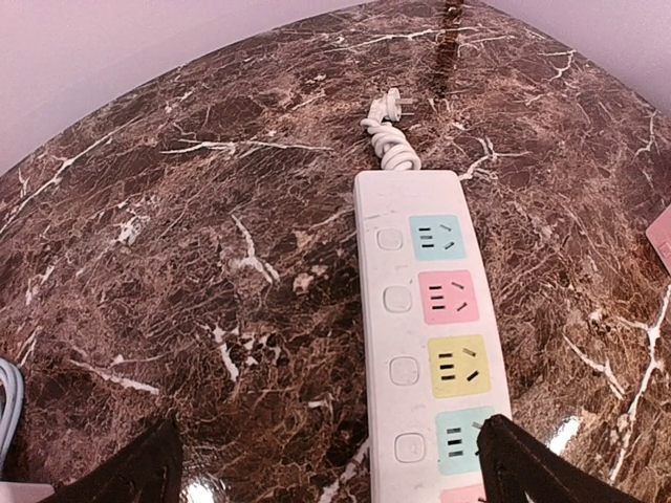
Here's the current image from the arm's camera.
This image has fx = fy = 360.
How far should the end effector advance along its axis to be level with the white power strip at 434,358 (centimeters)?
8.3 centimetres
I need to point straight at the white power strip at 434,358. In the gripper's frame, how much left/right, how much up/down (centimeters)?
5.5 centimetres to the right, 4.0 centimetres down
